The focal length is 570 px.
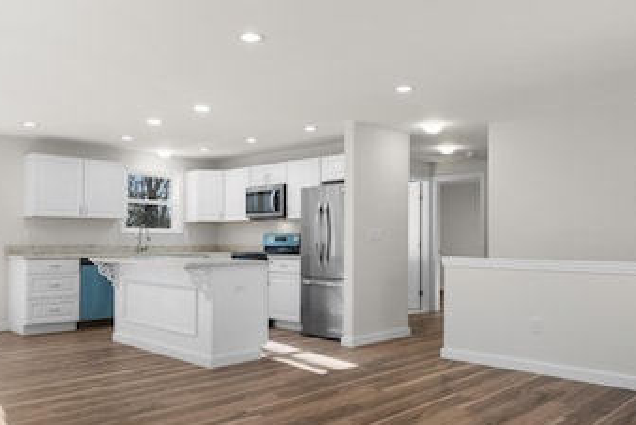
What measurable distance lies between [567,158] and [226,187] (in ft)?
15.7

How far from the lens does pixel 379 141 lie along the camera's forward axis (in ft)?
21.0

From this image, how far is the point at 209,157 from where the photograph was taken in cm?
889

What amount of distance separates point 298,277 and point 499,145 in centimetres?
281

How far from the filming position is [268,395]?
4.06m

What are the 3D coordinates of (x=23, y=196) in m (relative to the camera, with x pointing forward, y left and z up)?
(7.15, 3.67, 0.19)

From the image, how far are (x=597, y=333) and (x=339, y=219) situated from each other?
9.23 feet

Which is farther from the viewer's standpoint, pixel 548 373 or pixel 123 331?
pixel 123 331

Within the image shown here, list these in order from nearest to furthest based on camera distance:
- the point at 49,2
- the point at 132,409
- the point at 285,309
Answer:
the point at 49,2 → the point at 132,409 → the point at 285,309

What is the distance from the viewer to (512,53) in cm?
395

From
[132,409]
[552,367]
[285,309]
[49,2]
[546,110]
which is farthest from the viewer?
[285,309]

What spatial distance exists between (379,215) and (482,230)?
298 cm

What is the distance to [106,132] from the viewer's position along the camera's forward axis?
22.5 feet

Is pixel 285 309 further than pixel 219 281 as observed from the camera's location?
Yes

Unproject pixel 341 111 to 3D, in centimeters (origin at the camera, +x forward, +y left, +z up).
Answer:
(564, -23, 98)

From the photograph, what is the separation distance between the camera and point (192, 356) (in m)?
5.14

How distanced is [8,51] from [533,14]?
336cm

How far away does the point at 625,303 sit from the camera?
4348 millimetres

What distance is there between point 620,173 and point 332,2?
3620mm

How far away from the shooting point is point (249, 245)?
8690 mm

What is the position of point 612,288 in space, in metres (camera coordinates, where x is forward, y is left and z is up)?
(4.42, -2.29, -0.60)

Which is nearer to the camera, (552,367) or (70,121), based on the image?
(552,367)

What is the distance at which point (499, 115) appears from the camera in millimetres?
5819
